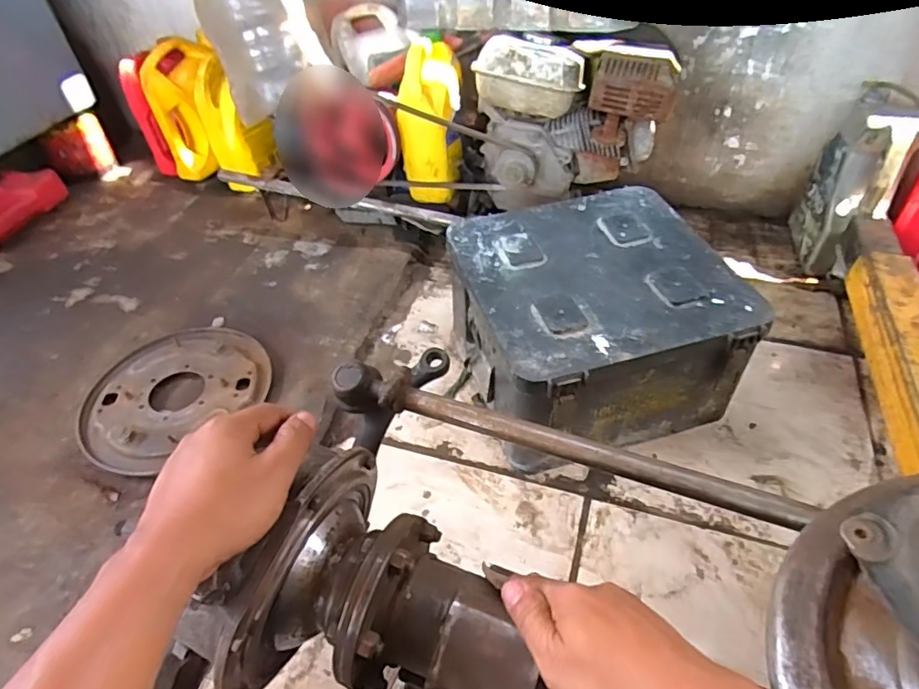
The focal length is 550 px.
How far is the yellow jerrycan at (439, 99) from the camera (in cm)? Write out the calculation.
Opposite edges: (427, 41), (429, 204)
True size ~ 32.5 cm
Size in the image = sqrt((429 - 427)**2 + (204 - 41)**2) = 163 px
Distance = focal length * true size / size in the image = 550 * 32.5 / 163 = 109.7 cm
